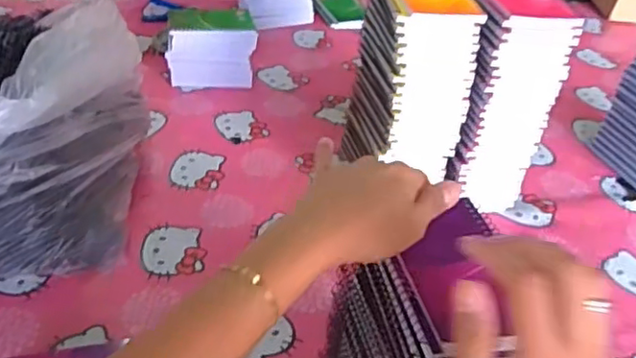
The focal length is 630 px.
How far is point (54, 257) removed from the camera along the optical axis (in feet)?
2.183

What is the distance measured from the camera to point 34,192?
652 mm

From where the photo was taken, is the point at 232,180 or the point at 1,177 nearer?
the point at 1,177

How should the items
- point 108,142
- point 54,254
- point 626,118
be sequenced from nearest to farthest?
point 54,254, point 108,142, point 626,118

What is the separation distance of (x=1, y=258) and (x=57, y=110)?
0.165 m

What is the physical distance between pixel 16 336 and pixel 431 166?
50.6cm

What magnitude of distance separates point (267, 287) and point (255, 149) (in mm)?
556

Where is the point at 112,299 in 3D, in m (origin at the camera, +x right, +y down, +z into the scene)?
(-0.223, 0.131, 0.675)

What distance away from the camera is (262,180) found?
2.800 feet

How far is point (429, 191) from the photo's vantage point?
1.499 feet

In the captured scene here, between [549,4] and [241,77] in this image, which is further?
[241,77]

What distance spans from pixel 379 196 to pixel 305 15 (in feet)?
2.945

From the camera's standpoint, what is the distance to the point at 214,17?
1.031 meters

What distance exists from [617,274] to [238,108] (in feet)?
1.888

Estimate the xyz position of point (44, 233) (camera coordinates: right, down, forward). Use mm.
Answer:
(-290, 58, 651)

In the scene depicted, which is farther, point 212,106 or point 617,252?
point 212,106

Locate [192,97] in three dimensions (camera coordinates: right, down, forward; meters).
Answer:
(-0.204, -0.132, 1.001)

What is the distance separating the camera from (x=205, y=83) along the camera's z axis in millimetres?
1015

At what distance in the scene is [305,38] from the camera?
1.216m

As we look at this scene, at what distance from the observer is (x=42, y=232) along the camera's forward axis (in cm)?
65.2

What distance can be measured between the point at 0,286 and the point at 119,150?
7.99 inches

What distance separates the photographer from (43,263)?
2.168 feet

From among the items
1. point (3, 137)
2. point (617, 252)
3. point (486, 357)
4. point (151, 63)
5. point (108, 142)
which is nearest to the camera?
point (486, 357)
